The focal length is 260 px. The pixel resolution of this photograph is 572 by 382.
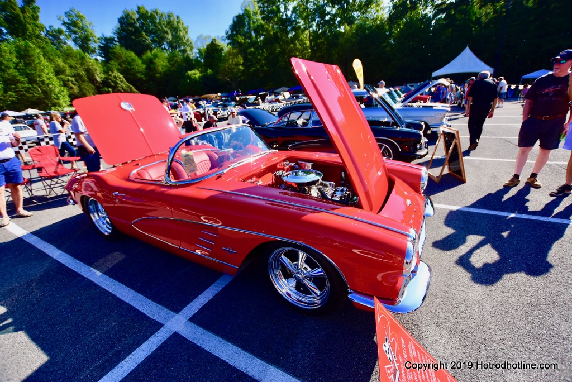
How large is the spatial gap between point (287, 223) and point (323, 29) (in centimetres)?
4243

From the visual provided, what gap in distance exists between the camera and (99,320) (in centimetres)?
215

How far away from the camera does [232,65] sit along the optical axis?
145 ft

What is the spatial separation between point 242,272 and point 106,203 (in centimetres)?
177

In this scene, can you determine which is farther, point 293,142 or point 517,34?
point 517,34

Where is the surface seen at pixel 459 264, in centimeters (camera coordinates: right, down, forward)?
(168, 72, 250)

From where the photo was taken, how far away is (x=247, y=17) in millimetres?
47219

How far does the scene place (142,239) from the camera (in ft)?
9.31

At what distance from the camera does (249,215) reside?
1989 mm

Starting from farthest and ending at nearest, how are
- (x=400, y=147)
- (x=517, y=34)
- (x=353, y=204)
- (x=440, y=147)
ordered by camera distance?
(x=517, y=34) → (x=440, y=147) → (x=400, y=147) → (x=353, y=204)

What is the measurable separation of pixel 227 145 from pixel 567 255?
3.64m

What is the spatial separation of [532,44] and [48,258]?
37.1m

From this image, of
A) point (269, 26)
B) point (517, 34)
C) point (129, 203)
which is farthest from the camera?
point (269, 26)

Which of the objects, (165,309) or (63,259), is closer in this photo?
(165,309)

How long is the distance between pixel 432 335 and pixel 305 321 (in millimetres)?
908

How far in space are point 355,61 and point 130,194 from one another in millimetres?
3430

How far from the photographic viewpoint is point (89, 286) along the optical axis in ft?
8.43

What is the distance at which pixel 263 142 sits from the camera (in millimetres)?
3348

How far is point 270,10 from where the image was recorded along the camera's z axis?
35.8m

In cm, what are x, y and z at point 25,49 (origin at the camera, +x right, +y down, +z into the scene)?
(-2658, -1447, 2638)

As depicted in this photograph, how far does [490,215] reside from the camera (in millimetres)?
3326

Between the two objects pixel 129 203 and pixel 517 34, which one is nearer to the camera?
pixel 129 203

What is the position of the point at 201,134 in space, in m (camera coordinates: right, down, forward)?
(-0.91, -0.62, 2.80)
